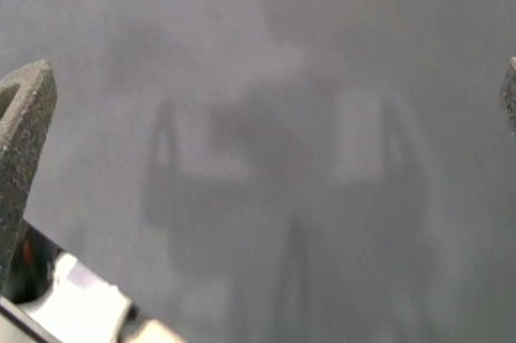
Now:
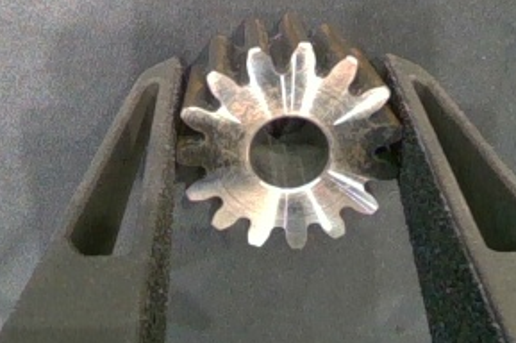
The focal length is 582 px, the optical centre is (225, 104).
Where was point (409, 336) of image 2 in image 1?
[219, 17]
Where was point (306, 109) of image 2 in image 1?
out of view
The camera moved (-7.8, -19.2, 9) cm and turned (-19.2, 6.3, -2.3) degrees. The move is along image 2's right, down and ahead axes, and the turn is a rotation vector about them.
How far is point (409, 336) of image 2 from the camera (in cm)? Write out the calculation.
Same point in image 1: (219, 17)
Lens distortion: small
With the camera's turn undone = (219, 17) rotated by (19.2, -6.3, 2.3) degrees = (158, -205)
Shift in y = -205 - 336 = -541 px
Pixels from centre = -205 - 104 = -309 px
Depth = (focal length * move down - pixels from centre * move ahead) / shift = (582 * (-19.2) - (-309) * 9) / (-541) = (-11174.4 - (-2781)) / (-541) = -8393.4 / (-541) = 15.5 cm
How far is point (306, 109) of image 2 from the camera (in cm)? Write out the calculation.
Same point in image 1: out of view, so can't triangulate
Estimated depth ≈ 10.0 cm
